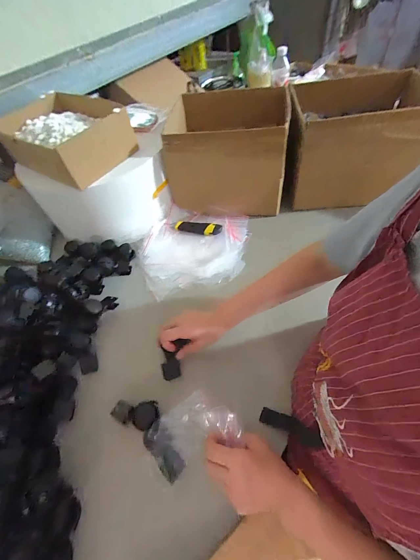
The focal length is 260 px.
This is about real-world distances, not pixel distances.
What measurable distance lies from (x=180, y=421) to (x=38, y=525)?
0.234 m

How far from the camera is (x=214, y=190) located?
0.739 m

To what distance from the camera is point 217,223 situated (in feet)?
2.419

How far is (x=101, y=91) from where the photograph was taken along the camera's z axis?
920 mm

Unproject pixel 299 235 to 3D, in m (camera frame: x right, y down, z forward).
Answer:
(0.246, -0.123, 0.701)

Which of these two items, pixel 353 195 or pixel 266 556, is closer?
pixel 266 556

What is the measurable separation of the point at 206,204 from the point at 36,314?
0.521m

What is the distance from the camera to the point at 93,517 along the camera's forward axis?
391 mm

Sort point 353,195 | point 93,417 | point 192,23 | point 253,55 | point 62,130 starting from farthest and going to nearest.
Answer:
point 253,55, point 192,23, point 353,195, point 62,130, point 93,417

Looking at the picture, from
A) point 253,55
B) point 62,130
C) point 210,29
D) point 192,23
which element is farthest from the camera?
point 253,55

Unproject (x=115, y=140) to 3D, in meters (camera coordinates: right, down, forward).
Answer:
(-0.239, -0.351, 0.646)

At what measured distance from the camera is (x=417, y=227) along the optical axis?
0.756 feet

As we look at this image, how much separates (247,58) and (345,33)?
516mm

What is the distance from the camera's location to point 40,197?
680 millimetres

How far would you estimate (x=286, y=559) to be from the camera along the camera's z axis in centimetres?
37.7

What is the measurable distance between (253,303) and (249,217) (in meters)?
0.347

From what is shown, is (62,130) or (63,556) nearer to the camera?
(63,556)

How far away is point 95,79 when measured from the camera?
0.888 meters

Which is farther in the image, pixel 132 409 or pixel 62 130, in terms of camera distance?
pixel 62 130

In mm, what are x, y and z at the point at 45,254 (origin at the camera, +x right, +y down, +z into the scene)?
(-492, -75, 768)

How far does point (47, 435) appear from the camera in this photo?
1.466ft

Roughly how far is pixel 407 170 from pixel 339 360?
0.646 m

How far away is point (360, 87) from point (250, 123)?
31.0cm
